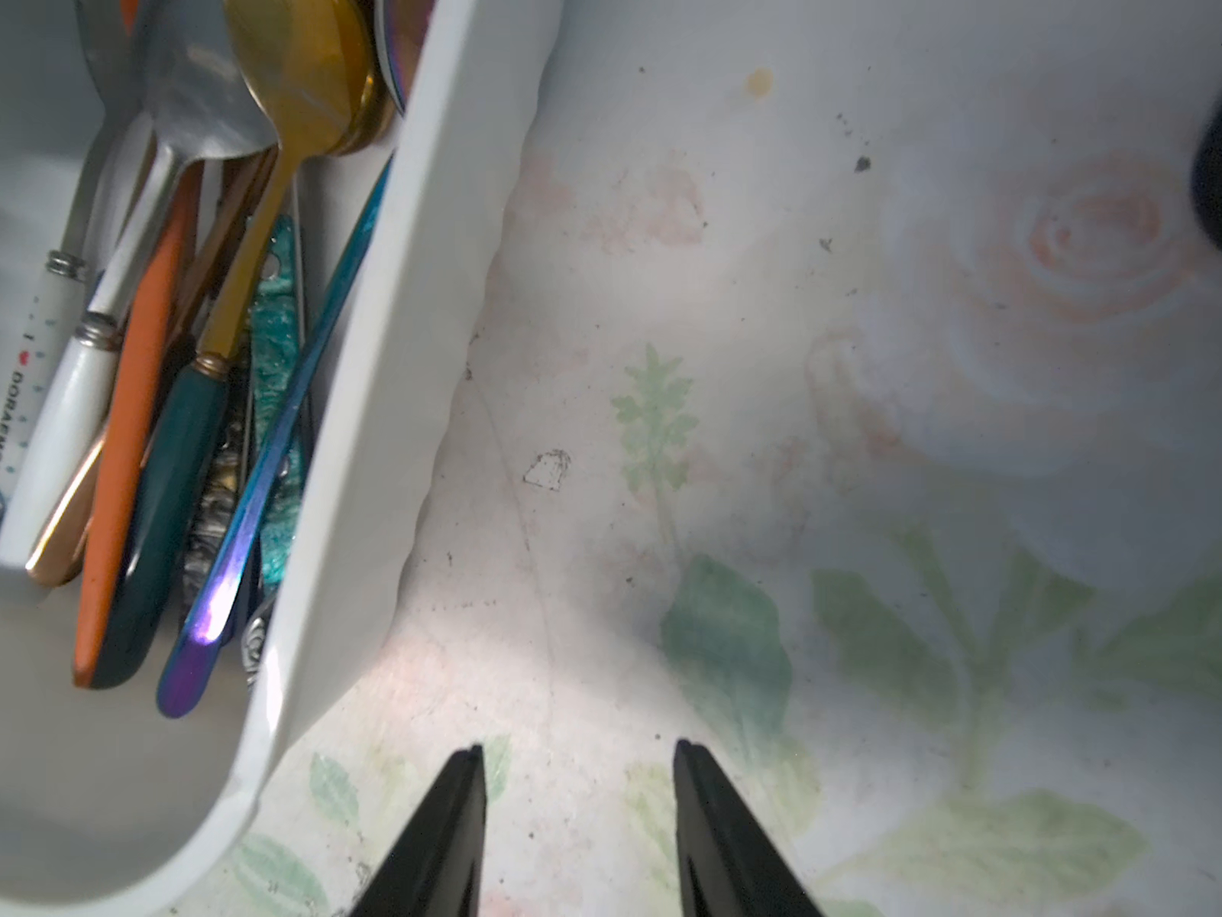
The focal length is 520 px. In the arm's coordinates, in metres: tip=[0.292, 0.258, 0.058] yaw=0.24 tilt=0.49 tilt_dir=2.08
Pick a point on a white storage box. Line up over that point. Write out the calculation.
White storage box: at (21, 794)
Spot straight below the gripper: (588, 672)
Error right in the picture ≈ -0.110 m
Error up in the picture ≈ -0.010 m
Picture right, in the arm's axes = (cos(yaw), sin(yaw)) = (cos(0.24), sin(0.24)) = (0.971, 0.238)
Picture up, in the arm's axes = (-sin(yaw), cos(yaw)) = (-0.238, 0.971)
Move = error right × picture right + error up × picture up = -0.110 × (0.971, 0.238) + (-0.010) × (-0.238, 0.971) = (-0.104, -0.036) m
New position = tip + move = (0.292, 0.258) + (-0.104, -0.036) = (0.188, 0.222) m
Length of the move = √((-0.104)² + (-0.036)²) = 0.110 m
Lined up already (within 0.02 m)? 0.110 ≥ 0.02, so no
